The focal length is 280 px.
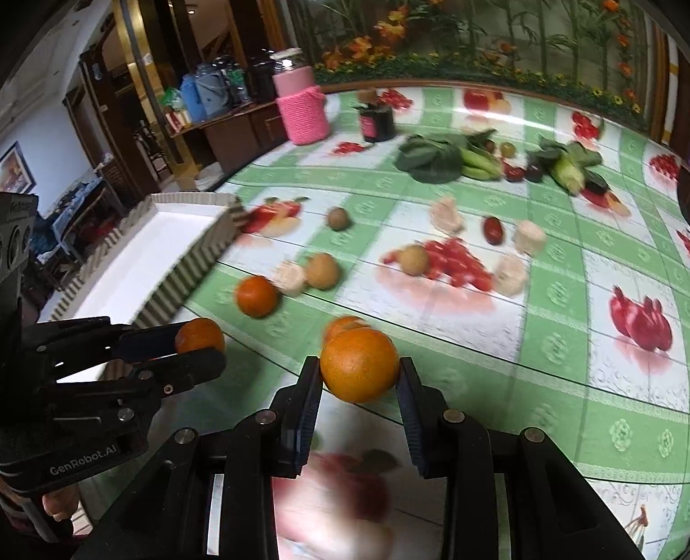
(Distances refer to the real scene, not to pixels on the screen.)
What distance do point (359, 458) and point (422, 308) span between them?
4.21 inches

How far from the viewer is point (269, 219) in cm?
30.4

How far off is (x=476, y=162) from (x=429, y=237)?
12.9cm

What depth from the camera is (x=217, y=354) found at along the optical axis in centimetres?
13.0

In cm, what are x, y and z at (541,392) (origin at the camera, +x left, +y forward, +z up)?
(-11.9, 12.6, -6.7)

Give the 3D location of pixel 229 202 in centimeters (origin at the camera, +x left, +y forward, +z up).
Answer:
(13.6, 29.9, 9.3)

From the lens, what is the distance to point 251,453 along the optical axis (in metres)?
0.061

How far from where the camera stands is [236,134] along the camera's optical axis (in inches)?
51.91

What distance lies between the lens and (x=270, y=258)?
254 millimetres

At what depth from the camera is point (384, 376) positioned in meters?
0.100

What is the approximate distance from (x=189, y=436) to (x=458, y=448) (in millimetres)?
78

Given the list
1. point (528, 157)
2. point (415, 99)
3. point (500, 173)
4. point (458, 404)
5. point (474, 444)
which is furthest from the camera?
point (415, 99)

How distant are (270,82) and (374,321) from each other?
1.472 m

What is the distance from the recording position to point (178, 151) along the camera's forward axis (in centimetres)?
171.7

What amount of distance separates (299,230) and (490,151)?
287 mm

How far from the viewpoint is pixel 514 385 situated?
0.134 metres

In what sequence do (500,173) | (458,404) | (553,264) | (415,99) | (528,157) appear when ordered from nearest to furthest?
(458,404), (553,264), (500,173), (528,157), (415,99)

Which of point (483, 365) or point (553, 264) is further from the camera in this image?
point (553, 264)

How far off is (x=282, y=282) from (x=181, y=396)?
121 millimetres

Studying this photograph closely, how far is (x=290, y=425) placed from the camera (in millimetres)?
74

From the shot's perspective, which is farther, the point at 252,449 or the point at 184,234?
the point at 184,234

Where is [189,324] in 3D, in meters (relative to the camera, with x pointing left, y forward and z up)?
(0.086, 0.135, -0.024)

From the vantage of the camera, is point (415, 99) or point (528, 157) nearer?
point (528, 157)
